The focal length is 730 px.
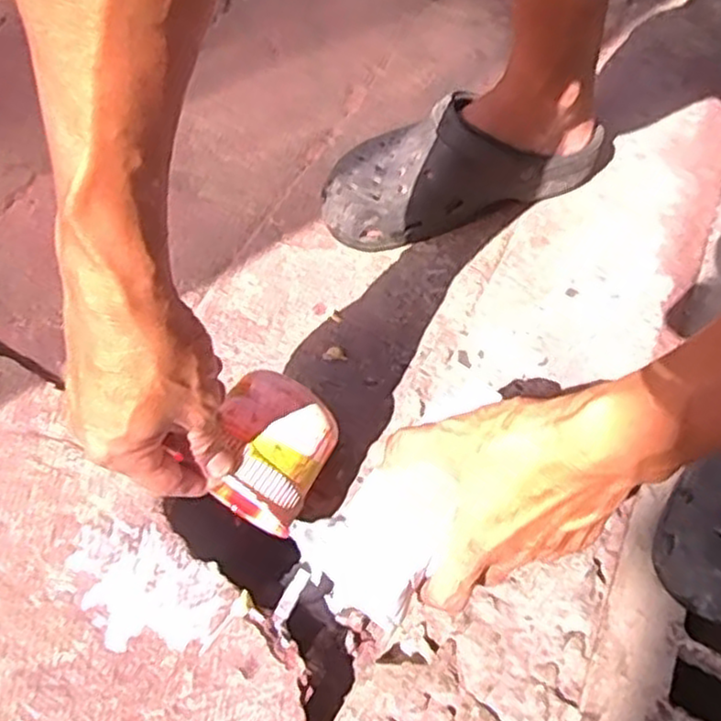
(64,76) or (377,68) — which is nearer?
(64,76)

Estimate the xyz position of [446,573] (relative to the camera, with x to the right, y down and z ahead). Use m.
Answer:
(0.047, 0.117, 0.402)

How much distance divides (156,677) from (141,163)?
33.4 cm

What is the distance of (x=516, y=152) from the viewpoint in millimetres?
640

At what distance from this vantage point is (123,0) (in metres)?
0.256

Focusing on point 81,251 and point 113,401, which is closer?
point 81,251

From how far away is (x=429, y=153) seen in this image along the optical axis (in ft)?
2.073

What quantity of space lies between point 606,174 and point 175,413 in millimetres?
527

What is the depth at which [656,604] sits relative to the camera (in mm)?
490

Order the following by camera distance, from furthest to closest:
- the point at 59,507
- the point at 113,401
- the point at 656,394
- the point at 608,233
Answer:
the point at 608,233
the point at 59,507
the point at 113,401
the point at 656,394

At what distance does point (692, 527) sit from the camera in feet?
1.561

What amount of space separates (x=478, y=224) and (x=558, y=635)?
360 millimetres

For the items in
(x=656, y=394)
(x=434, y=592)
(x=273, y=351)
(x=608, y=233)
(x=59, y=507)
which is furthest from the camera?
(x=608, y=233)

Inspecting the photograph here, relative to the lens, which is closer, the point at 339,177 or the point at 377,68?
the point at 339,177

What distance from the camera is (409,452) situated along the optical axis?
418mm

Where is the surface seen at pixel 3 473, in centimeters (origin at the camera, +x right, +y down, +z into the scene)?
(-26.0, 8.2, 52.9)

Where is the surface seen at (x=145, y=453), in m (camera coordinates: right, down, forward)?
(-0.110, 0.048, 0.374)

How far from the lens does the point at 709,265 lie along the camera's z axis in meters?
0.662

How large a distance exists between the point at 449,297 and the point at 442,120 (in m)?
0.149

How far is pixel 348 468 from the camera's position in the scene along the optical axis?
0.533 m

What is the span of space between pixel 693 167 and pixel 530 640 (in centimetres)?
51.1

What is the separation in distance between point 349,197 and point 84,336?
0.333 metres

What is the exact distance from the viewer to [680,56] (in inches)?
33.90
